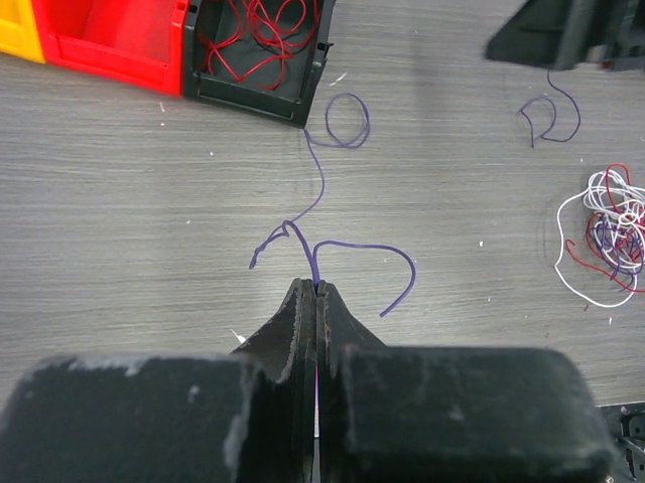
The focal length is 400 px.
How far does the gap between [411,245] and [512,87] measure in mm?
232

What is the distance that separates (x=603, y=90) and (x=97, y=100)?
1.912ft

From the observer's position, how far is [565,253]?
0.458m

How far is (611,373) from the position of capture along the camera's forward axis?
17.87 inches

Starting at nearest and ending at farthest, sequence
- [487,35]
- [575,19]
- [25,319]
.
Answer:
1. [575,19]
2. [25,319]
3. [487,35]

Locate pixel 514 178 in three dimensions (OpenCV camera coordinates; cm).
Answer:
(22.1, -7.5, 45.5)

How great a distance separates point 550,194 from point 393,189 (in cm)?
19.5

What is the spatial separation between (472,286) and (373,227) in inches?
5.04

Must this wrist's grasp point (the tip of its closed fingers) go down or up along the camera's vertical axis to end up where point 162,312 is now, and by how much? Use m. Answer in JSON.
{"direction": "down", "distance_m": 0.047}

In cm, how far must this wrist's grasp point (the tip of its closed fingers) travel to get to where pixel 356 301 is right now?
26.5

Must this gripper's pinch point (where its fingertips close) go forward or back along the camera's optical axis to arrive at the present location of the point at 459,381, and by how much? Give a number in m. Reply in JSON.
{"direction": "back", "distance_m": 0.116}

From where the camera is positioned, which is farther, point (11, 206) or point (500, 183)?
point (500, 183)

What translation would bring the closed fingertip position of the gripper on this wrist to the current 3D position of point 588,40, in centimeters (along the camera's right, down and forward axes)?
(17.3, -14.9, 10.2)

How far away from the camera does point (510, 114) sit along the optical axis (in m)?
0.463

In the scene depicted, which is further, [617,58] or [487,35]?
[487,35]

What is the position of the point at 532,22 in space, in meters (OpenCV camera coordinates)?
(0.146, -0.154, 0.272)

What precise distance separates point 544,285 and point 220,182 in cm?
37.6

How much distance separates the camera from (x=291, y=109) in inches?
14.78

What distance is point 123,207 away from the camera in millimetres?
378

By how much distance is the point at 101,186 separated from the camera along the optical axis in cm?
37.6

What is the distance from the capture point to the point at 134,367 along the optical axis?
0.034 metres

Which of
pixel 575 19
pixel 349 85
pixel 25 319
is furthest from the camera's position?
pixel 349 85

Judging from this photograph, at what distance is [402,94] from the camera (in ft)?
1.446

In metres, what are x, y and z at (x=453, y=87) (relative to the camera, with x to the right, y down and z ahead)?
(0.149, -0.180, 0.453)

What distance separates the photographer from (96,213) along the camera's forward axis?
373mm

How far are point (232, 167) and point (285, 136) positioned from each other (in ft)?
0.212

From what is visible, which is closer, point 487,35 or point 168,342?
point 168,342
